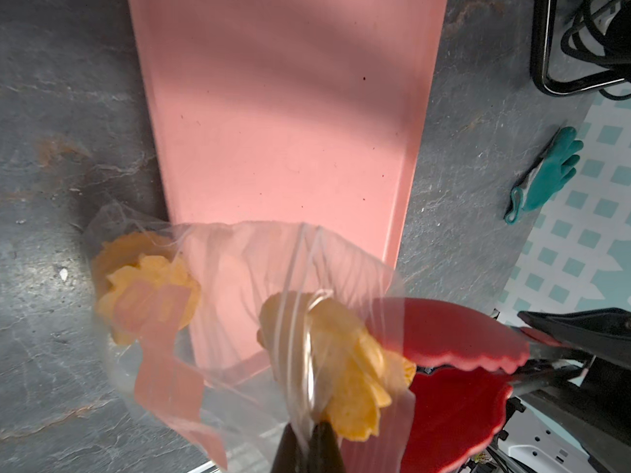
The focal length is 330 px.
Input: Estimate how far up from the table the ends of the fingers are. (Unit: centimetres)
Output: The drop is 14.2 cm.
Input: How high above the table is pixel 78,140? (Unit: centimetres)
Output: Its height is 0.0 cm.
